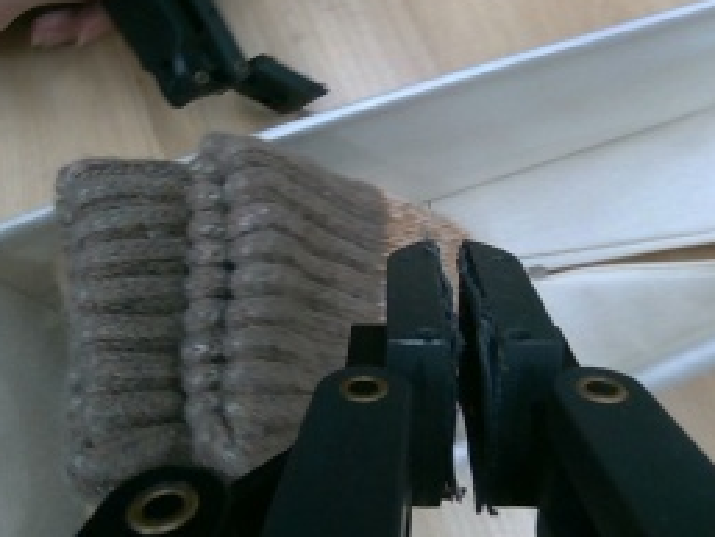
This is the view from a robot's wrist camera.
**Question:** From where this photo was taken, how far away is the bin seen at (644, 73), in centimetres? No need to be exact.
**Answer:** The bin seen at (644, 73) has a depth from the camera of 22 centimetres.

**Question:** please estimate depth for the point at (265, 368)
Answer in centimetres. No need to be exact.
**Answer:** In camera coordinates, the point at (265, 368) has a depth of 14 centimetres.

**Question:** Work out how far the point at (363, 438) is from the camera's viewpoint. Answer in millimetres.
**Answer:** The range from the camera to the point at (363, 438) is 62 millimetres.

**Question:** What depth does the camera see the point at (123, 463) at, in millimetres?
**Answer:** The camera is separated from the point at (123, 463) by 134 millimetres.

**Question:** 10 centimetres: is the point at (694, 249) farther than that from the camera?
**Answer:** yes

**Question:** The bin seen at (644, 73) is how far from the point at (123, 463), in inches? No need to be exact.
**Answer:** The straight-line distance between the point at (123, 463) and the bin seen at (644, 73) is 8 inches.

